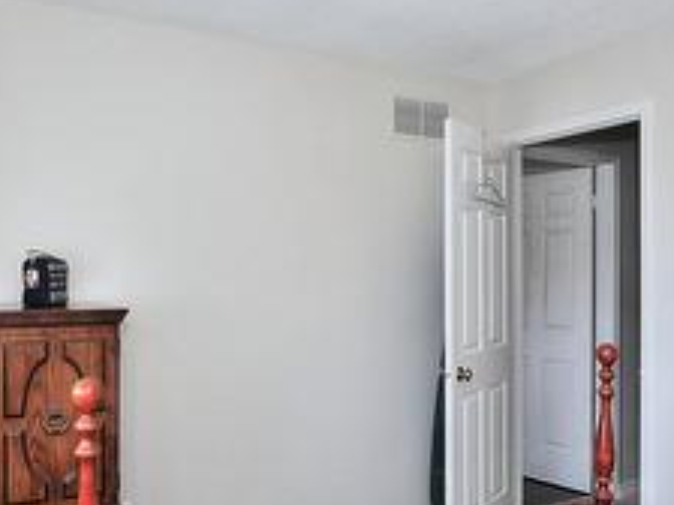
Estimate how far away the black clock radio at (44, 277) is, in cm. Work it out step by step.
Edge pixels: (44, 251), (44, 309)
Physical size ≈ 20.0 cm
Size in pixels = 309 − 251 = 58 px
Focal length ≈ 690 px
Distance from the camera = focal length × physical size / size in pixels = 690 × 20.0 / 58 = 237.9 cm
